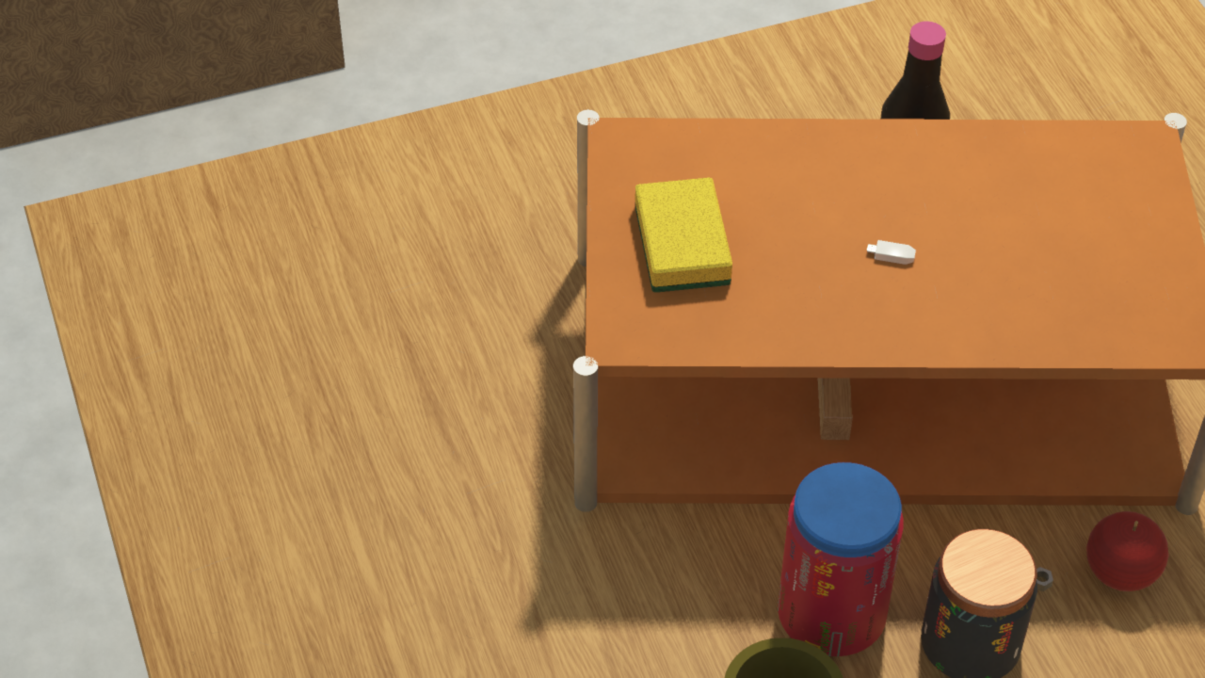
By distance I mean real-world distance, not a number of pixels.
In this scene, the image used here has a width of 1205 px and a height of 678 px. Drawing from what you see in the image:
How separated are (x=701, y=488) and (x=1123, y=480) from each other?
0.35 meters

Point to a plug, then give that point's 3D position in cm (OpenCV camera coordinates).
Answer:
(892,252), at (23.2, -6.9, 179.3)

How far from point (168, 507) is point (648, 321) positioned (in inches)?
17.10

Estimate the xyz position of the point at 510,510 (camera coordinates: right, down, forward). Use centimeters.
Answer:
(-7.6, 14.2, 185.7)

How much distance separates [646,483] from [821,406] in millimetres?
164

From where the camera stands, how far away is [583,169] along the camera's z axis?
76.36 inches

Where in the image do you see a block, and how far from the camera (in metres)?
(835, 408), 1.872 metres

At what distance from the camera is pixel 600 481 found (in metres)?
1.86

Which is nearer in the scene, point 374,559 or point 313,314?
point 374,559

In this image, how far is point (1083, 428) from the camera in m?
1.90

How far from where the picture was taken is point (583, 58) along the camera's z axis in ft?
10.54

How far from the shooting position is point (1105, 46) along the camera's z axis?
2227 mm

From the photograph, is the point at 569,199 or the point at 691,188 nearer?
the point at 691,188

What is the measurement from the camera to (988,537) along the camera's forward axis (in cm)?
171.1

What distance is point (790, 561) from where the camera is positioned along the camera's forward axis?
1.71 meters

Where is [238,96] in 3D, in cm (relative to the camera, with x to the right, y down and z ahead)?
(-51.1, -34.1, 315.9)

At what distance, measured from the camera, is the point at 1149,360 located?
1733 millimetres

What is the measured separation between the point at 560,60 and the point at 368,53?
0.28 metres
